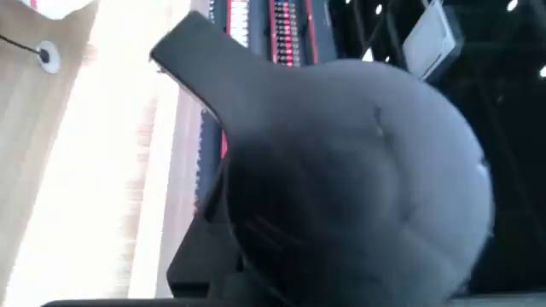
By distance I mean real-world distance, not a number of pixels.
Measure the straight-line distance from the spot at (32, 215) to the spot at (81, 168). 4.1in
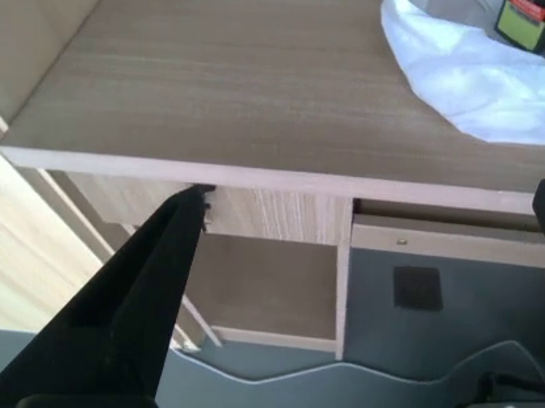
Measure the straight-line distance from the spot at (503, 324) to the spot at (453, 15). 30.5in
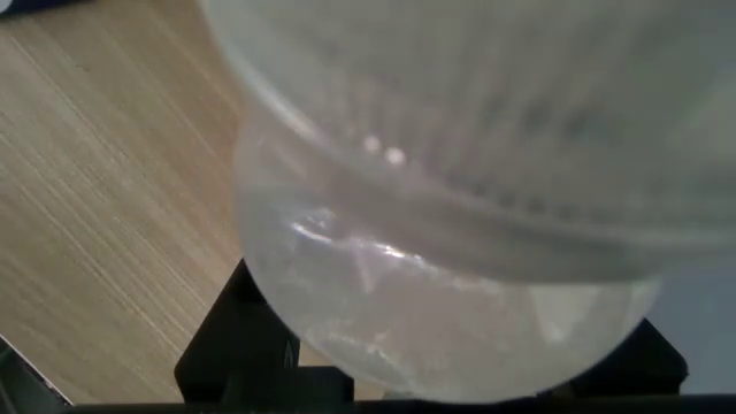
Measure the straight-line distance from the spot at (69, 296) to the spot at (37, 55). 8.4in
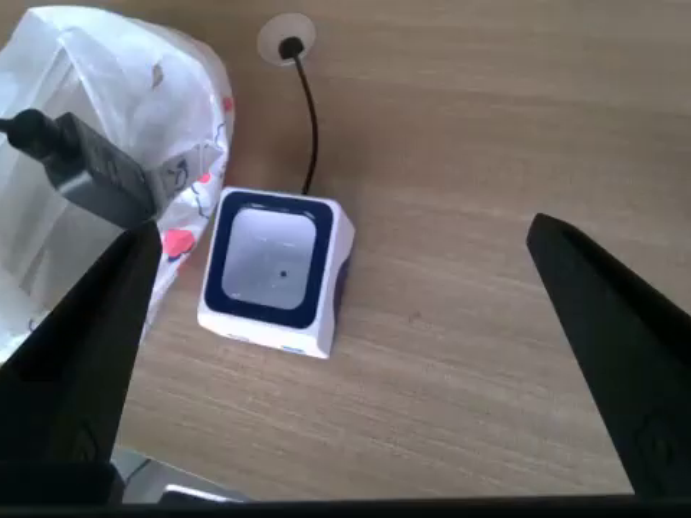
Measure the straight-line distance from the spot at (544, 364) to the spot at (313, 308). 6.8in
